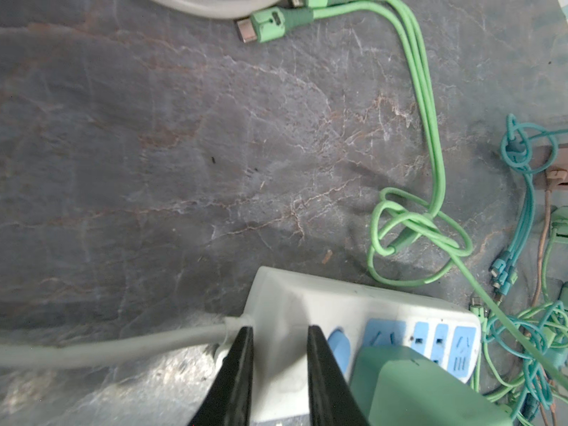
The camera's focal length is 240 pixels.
(1) depth from camera for the point at 332,82
Reply in plain English.
Solution: About 5.2 inches from the camera.
(2) Which one's further back, the point at 84,160 or the point at 378,377? Reply in plain English.
Solution: The farther one is the point at 378,377.
(3) Find the distance between the point at 190,106 and the camera. Reply in plain English.
Solution: Around 3.8 inches.
(4) What's the z-distance of the point at 284,135 from the camera? Reply in plain English.
Solution: Maybe 4.7 inches.
